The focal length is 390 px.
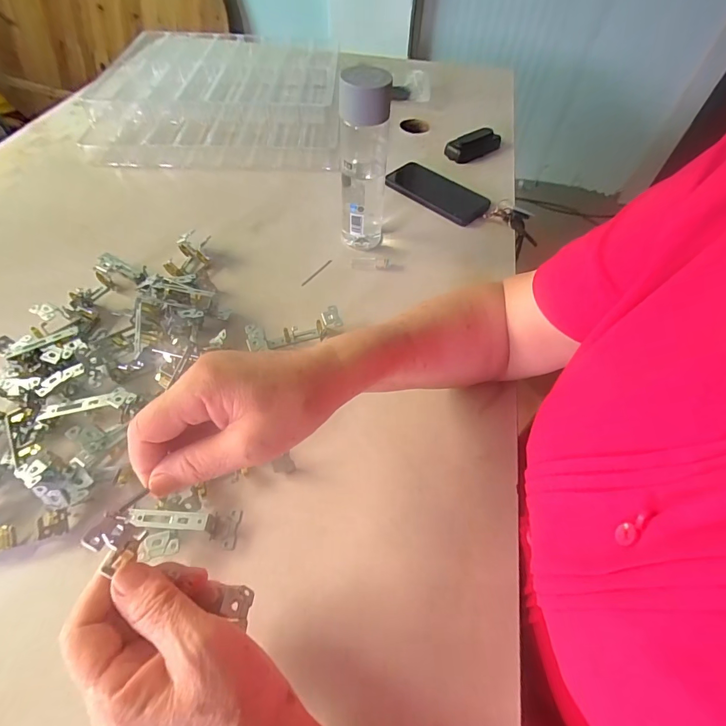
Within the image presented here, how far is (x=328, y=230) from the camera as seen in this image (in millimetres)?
587

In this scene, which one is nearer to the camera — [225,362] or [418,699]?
[225,362]

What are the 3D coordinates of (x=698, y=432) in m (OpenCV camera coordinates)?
(0.165, 0.034, 0.190)

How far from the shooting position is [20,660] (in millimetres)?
285

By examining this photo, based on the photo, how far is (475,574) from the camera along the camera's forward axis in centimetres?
31.4

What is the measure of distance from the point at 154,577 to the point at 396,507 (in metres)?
0.197

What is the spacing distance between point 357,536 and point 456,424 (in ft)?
0.464

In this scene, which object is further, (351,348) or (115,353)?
(115,353)

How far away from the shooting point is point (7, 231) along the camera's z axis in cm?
56.9

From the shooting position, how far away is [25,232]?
569mm

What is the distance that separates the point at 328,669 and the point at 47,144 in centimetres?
90.5

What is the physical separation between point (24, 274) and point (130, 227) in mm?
148

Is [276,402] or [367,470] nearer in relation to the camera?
[276,402]

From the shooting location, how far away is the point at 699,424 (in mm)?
191

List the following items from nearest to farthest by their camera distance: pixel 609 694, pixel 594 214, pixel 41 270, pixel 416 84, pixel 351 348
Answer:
pixel 609 694, pixel 351 348, pixel 41 270, pixel 416 84, pixel 594 214

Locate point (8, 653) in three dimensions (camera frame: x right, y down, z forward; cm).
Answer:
(-26.2, 21.5, 28.7)

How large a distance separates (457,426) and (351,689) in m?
0.226

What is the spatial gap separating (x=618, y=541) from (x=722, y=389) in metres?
0.091

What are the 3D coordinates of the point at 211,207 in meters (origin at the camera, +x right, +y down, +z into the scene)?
(-0.236, -0.243, 0.607)

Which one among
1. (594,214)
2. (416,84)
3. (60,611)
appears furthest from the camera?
(594,214)

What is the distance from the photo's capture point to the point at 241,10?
1495 mm

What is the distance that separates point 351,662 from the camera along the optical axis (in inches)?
11.22

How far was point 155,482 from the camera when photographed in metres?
0.230
